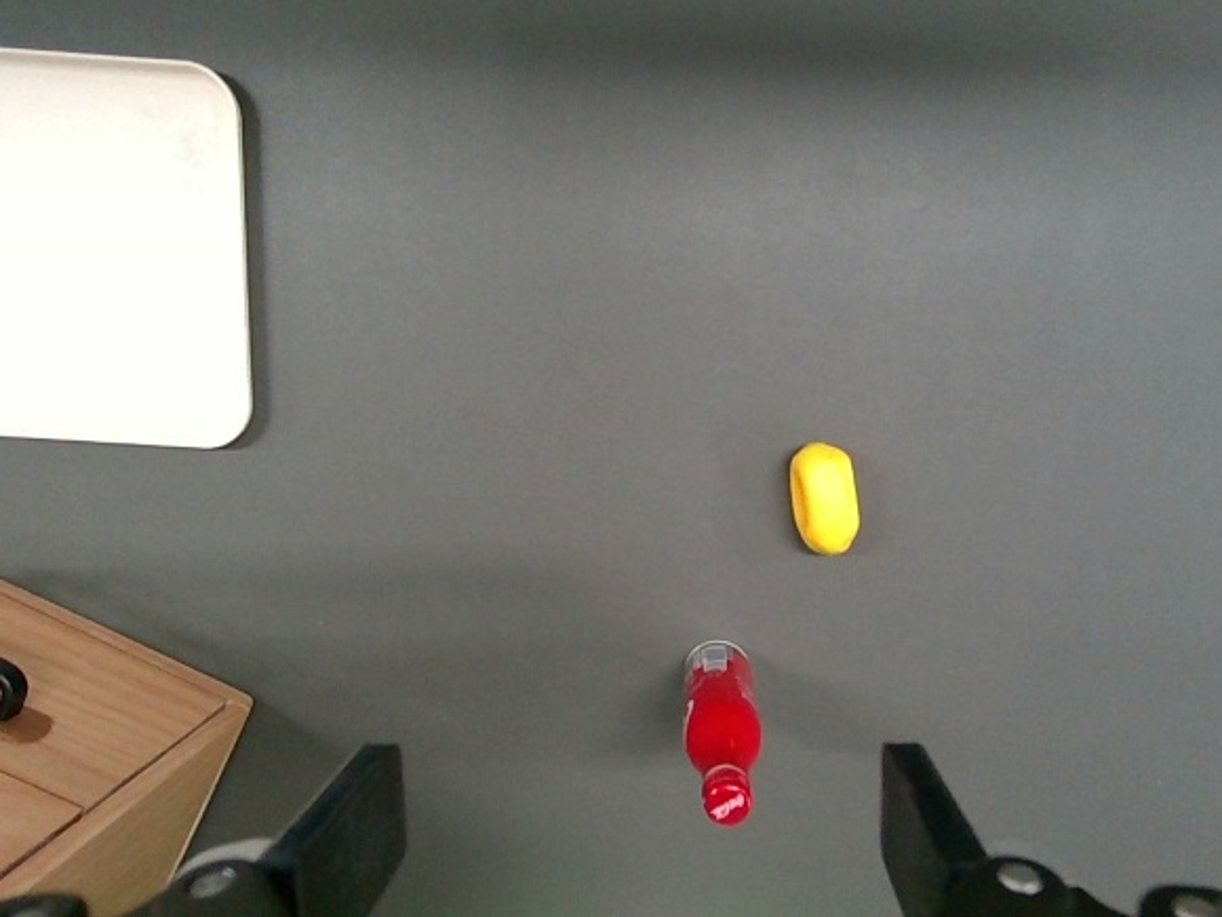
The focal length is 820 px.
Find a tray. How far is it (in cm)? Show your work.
Position in the image: (119, 251)
Endpoints: (126, 57), (126, 443)
Apparent size = 443 - 57 = 386 px
Physical size: about 27.1 cm
Depth = focal length * physical size / apparent size = 820 * 27.1 / 386 = 57.6 cm
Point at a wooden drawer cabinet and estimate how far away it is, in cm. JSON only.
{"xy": [95, 766], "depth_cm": 51.2}
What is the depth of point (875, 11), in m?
0.557
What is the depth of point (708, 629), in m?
0.641
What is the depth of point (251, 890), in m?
0.095
